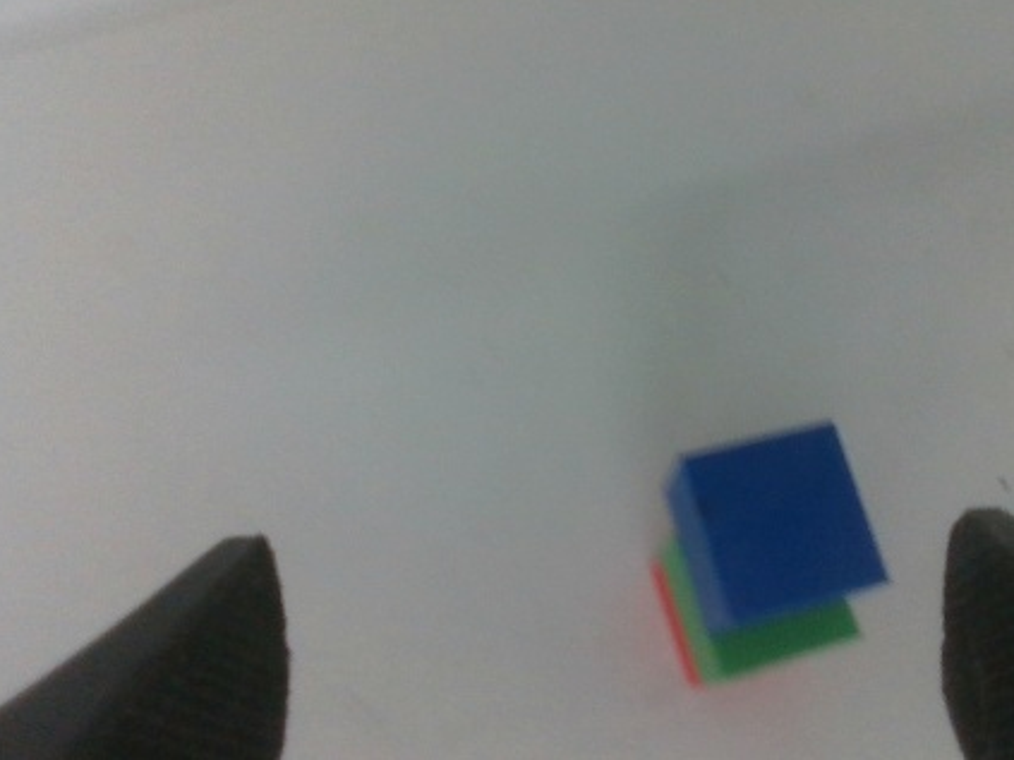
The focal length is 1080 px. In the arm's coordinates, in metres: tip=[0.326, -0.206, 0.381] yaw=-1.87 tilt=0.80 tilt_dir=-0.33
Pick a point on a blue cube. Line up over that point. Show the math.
Blue cube: pixel (777, 523)
Going straight down, the gripper lands at: (597, 752)
Offset right in the picture: about 0.055 m
Offset up in the picture: about 0.056 m
Picture right, in the arm's axes = (cos(yaw), sin(yaw)) = (cos(-1.87), sin(-1.87)) = (-0.295, -0.956)
Picture up, in the arm's axes = (-sin(yaw), cos(yaw)) = (0.956, -0.295)
Move = offset right * picture right + offset up * picture up = 0.055 * (-0.295, -0.956) + 0.056 * (0.956, -0.295) = (0.037, -0.069) m
New position = tip + move = (0.326, -0.206) + (0.037, -0.069) = (0.363, -0.275) m
Length of the move = sqrt(0.037^2 + (-0.069)^2) = 0.078 m
Already lined up (within 0.02 m)? 0.078 >= 0.02, so no
